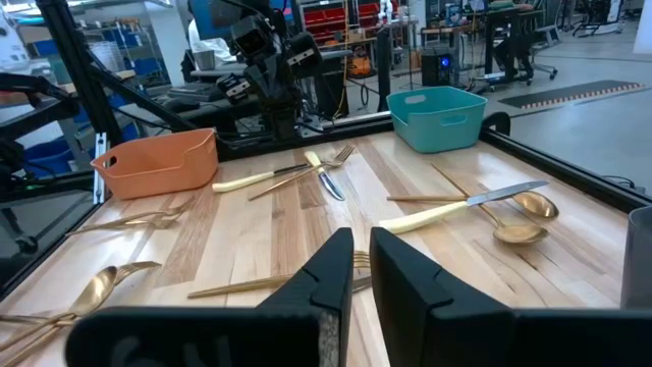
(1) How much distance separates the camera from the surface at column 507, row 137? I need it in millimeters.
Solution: 583 mm.
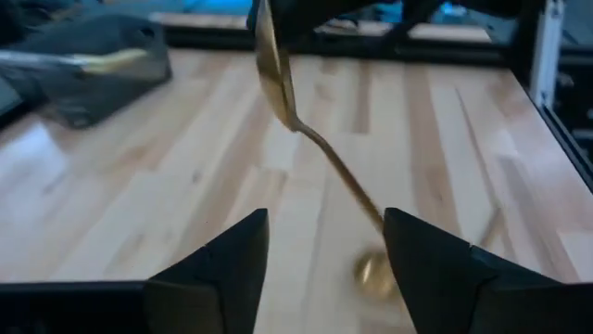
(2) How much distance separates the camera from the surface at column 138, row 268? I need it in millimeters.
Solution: 259 mm.
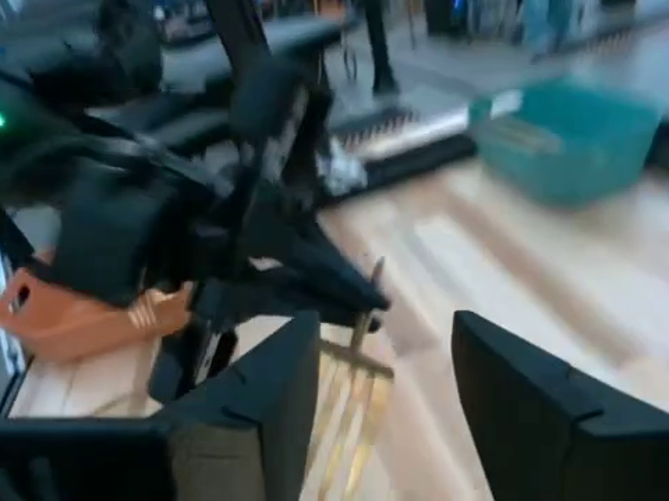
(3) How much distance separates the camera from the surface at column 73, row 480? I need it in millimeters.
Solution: 36 mm.
